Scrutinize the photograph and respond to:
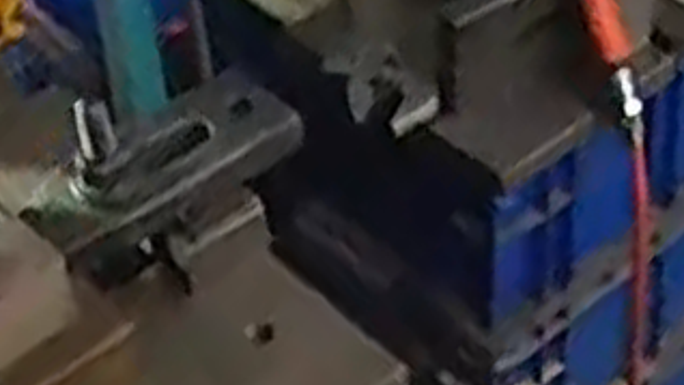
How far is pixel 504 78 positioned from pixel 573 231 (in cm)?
15.7

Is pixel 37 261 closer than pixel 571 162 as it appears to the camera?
Yes

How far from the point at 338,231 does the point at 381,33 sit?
7.38 inches

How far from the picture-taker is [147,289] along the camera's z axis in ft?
2.088

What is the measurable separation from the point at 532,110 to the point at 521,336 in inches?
7.74

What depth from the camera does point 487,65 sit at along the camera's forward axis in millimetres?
932

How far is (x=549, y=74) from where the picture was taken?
0.935 m

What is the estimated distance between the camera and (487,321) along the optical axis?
106.3 centimetres

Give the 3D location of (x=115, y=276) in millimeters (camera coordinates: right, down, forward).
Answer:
(-94, 35, 659)

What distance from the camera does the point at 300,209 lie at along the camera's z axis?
1.205m

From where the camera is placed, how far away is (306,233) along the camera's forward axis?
3.966 ft

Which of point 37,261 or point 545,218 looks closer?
point 37,261

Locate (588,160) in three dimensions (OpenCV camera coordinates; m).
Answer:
(0.160, -0.021, 1.006)

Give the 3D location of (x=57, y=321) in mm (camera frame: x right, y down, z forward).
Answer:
(-103, 47, 582)

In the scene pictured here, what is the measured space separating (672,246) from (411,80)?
14.02 inches

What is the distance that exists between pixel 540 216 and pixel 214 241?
43.1 cm

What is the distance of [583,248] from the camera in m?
1.063

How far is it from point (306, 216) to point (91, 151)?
0.607 meters

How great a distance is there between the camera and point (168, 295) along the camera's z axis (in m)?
0.626

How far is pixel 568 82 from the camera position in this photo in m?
0.939
